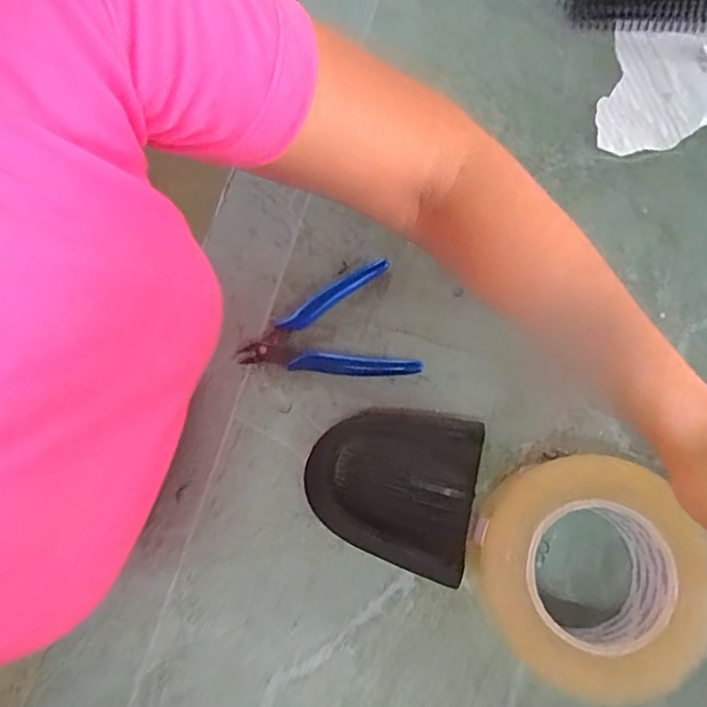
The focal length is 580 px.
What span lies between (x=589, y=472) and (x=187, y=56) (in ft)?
0.969

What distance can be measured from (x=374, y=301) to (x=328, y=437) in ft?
0.355

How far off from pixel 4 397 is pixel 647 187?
0.436 metres

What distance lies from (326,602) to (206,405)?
0.497 feet

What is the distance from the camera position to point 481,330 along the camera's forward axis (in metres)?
0.408

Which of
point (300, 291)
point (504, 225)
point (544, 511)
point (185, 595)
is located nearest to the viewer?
point (504, 225)

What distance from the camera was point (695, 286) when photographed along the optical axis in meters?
0.419

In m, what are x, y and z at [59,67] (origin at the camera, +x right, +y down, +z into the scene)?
(-0.095, -0.092, 0.188)

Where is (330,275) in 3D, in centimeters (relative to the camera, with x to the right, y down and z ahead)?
(-1.7, -5.7, 42.9)

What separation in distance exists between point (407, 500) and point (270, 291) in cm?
17.7

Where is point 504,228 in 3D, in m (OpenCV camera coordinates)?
(0.078, -0.065, 0.301)

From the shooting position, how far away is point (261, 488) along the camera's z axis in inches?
15.40

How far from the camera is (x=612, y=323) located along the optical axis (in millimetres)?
308

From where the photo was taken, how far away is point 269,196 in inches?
17.49

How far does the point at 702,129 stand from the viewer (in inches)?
17.56

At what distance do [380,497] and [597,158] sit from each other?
302 millimetres

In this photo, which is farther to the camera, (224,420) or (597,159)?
(597,159)

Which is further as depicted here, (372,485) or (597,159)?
(597,159)

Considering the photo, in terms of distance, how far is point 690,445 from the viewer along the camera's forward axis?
0.306m

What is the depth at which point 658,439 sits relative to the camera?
0.317 metres

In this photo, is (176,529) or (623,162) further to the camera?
(623,162)

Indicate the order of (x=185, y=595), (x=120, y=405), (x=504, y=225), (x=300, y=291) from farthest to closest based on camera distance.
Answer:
(x=300, y=291)
(x=185, y=595)
(x=504, y=225)
(x=120, y=405)

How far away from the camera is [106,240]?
0.221 meters
